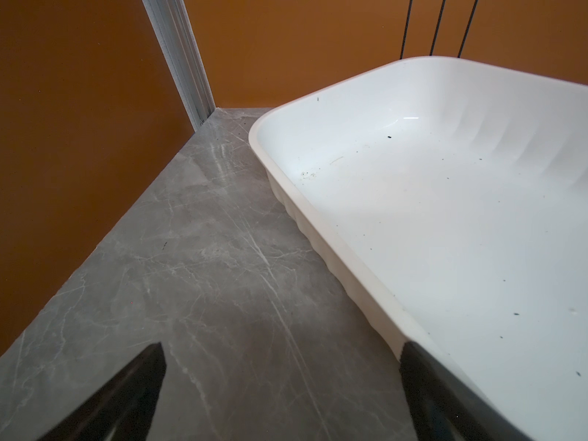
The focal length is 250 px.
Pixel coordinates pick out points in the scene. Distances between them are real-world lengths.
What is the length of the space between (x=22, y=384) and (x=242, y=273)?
0.543 feet

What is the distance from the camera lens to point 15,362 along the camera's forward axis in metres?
0.177

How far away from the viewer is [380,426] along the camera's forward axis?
137mm

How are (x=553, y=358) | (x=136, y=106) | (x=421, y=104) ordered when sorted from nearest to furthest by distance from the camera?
(x=553, y=358) < (x=421, y=104) < (x=136, y=106)

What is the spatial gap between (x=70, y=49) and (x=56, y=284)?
0.742ft

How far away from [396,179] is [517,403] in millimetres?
180

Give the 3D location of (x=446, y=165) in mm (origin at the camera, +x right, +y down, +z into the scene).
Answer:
(160, -55, 267)

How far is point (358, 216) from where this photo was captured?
0.232 metres

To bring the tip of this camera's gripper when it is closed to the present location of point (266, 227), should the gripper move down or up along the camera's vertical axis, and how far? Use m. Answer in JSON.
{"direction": "up", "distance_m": 0.043}

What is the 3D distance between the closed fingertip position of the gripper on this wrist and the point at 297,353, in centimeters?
7.6

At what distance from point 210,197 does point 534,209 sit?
30.4cm

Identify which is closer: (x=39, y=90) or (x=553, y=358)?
(x=553, y=358)

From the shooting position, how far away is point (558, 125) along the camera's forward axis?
0.220 meters

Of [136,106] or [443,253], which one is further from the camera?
[136,106]

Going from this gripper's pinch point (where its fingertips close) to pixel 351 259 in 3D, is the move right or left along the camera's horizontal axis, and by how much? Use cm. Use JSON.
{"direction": "right", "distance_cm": 3.1}

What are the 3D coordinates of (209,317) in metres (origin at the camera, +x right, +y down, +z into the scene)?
(-0.064, 0.069, 0.185)

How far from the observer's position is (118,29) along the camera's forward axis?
299mm

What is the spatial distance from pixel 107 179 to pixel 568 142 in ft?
1.517

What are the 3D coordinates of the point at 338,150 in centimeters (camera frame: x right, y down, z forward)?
(5.1, -7.7, 28.9)

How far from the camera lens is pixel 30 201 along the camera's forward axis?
0.709 ft

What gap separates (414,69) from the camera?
0.284 m

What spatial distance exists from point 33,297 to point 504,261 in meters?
0.393

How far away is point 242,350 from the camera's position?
0.168m

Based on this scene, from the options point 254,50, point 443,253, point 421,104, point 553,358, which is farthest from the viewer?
point 254,50

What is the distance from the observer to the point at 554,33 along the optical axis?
0.310 m

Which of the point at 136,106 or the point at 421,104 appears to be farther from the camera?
the point at 136,106

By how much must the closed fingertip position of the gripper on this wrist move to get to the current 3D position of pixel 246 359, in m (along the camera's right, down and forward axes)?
(-0.028, 0.037, 0.068)
